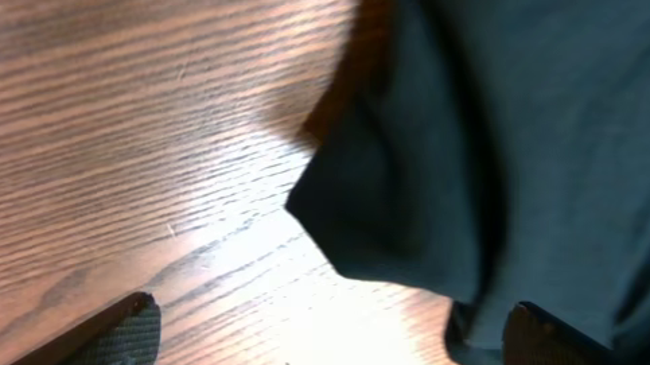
Only counting the approach direction, the black garment at [529, 175] is forward of the fingertip plane by 7.1 cm.
To line the gripper up with the black garment at [529, 175], it needs to move 7.2 cm right.
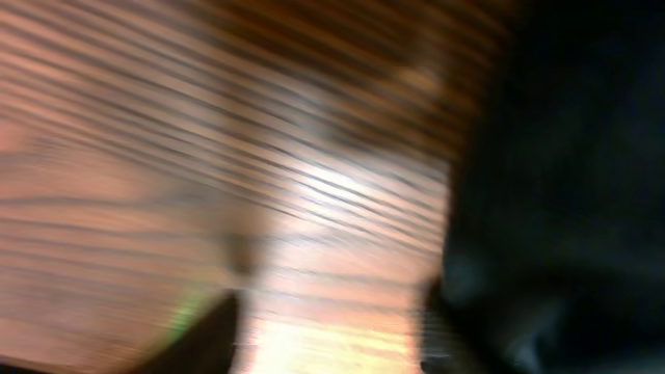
To line the gripper up with the black fabric at [553, 292], it needs to move 5.4 cm right.
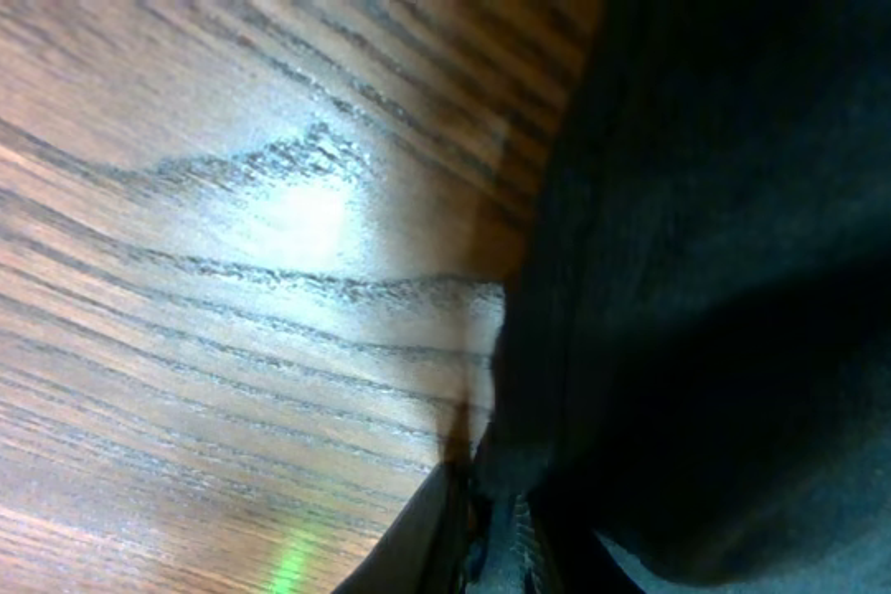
To line the gripper up with the black fabric at [761, 362], it needs to move 3.8 cm right.
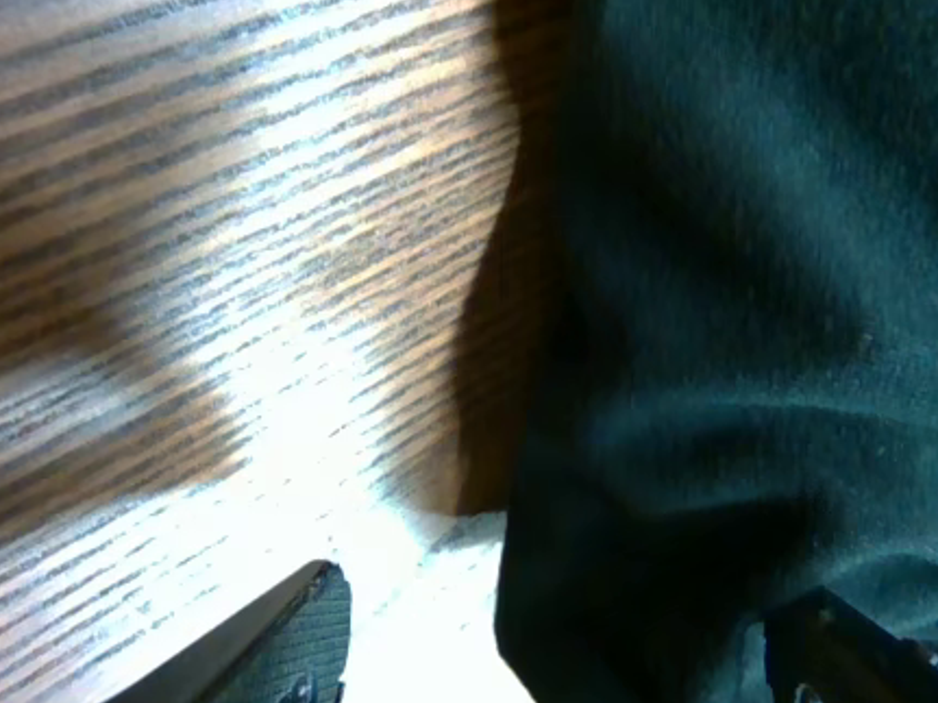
To line the gripper up with the black cloth at [786, 351], it needs to move 3.4 cm right.
